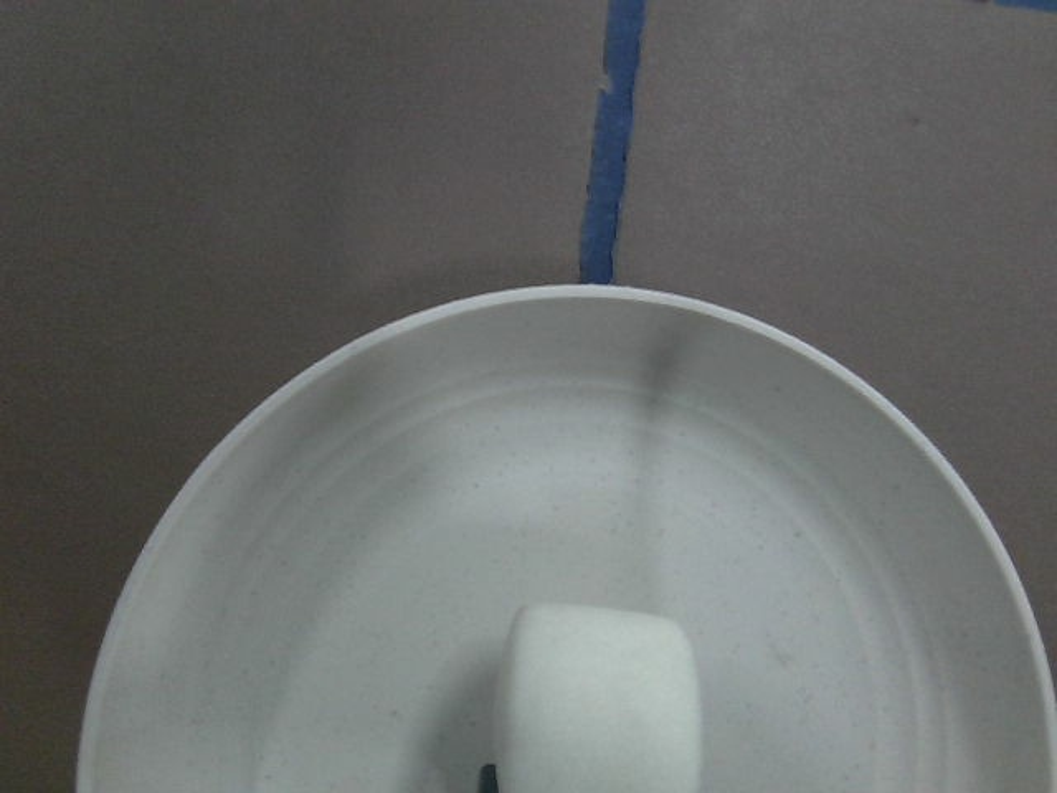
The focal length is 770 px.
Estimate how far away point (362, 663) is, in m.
0.182
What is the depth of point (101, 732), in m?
0.154
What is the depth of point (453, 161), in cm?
20.0
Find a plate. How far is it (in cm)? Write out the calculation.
Location: (331, 546)
Edges: (151, 539), (998, 539)
Span in the image = 998 - 151 = 847 px
Physical span ~ 18.6 cm
Distance = focal length * physical span / span in the image = 770 * 18.6 / 847 = 16.9 cm
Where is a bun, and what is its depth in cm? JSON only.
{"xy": [598, 693], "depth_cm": 13.4}
